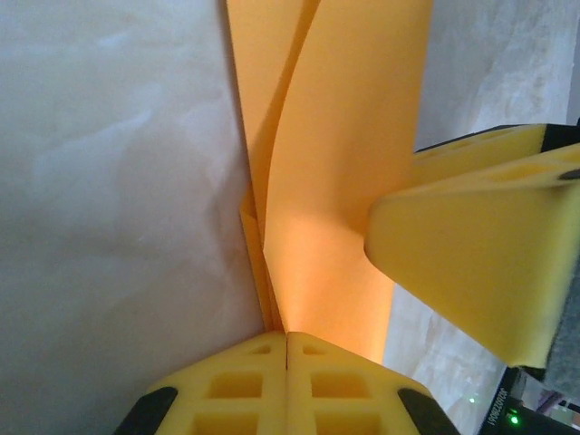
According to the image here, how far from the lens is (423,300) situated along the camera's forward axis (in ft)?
0.241

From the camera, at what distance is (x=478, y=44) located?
17.1cm

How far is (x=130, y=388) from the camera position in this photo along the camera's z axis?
6.8 centimetres

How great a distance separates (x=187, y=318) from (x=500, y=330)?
60 mm

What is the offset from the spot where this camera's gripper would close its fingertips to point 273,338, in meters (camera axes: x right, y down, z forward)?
(-0.003, -0.006, -0.008)

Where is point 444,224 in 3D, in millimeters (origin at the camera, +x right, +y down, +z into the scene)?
(31, 1, 68)

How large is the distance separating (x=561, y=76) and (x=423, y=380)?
0.334 metres

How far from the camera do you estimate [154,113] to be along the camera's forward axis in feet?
0.209

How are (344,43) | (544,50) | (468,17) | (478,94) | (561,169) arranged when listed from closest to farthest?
(561,169), (344,43), (468,17), (478,94), (544,50)

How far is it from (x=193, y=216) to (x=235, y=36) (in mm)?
37

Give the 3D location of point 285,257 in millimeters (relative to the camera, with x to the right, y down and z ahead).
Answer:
(0, 9, 87)

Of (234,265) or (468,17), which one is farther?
(468,17)

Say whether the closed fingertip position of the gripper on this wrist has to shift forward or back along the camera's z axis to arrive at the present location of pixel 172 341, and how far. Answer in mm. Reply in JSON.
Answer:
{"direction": "back", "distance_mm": 20}

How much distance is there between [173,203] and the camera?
69mm

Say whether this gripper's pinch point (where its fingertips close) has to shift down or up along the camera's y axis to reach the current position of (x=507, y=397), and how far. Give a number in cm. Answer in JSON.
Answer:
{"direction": "down", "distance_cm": 13.6}

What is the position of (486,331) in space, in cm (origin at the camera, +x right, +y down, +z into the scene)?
(3.7, 2.0, 6.4)

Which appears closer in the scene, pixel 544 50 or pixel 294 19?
pixel 294 19

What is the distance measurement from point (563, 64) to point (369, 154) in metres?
0.371

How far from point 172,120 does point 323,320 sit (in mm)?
64

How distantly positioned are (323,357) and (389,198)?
0.037m

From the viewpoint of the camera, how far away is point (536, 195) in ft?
0.182

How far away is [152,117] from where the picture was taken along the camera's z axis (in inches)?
2.49

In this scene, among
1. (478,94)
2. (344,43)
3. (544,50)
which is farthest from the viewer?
(544,50)

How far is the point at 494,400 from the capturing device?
0.332 m

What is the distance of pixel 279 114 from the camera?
8.1 centimetres

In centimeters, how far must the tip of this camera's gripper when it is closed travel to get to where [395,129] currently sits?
6.7
